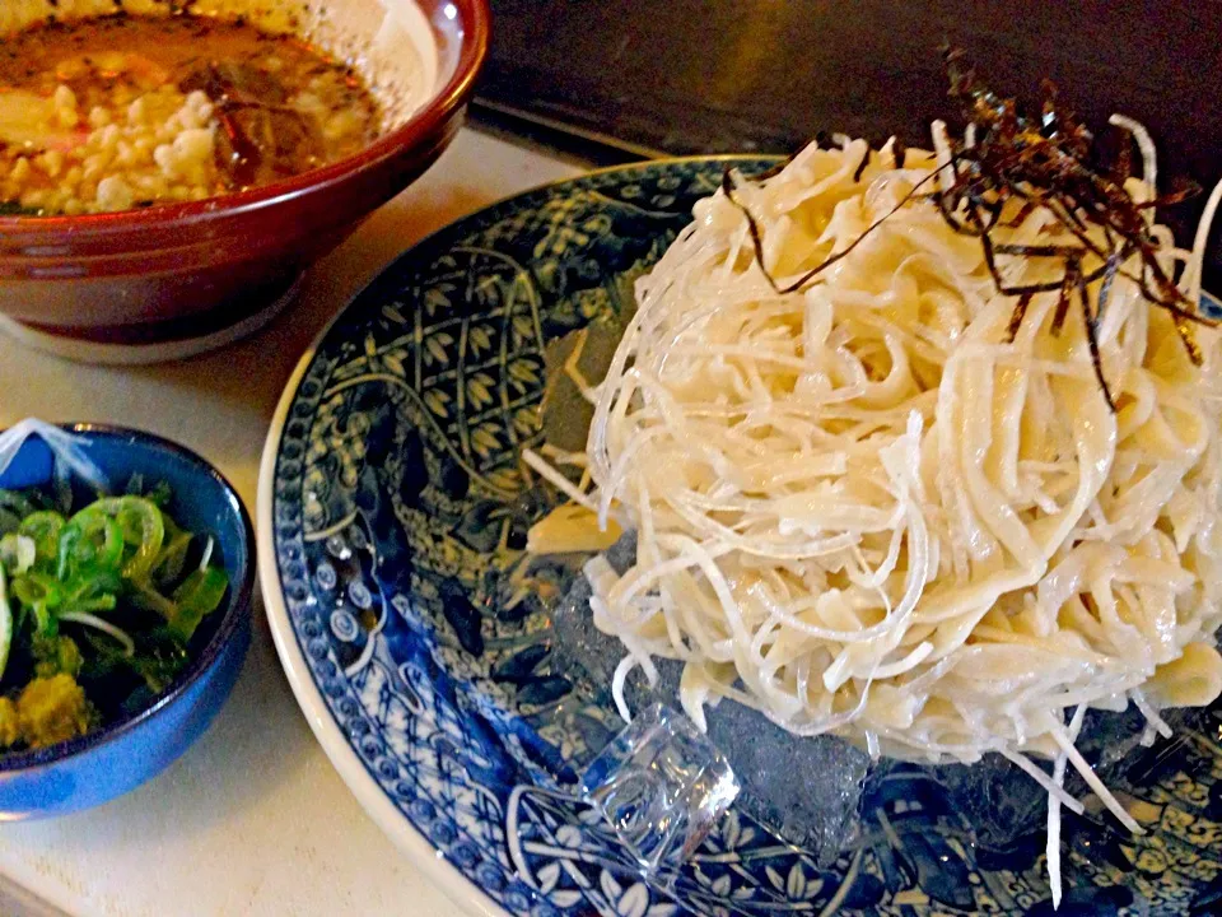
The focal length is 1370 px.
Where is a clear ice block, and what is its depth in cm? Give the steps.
Position in the image: (660, 787)
Opposite edges: (654, 704), (666, 870)
Apparent size = sqrt((666 - 654)^2 + (870 - 704)^2) = 166 px
Real size ≈ 3.5 cm
Distance from the camera = focal length * real size / apparent size = 1370 * 3.5 / 166 = 28.9 cm
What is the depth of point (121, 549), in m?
0.291
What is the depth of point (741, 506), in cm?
28.8
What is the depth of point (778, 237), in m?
0.314
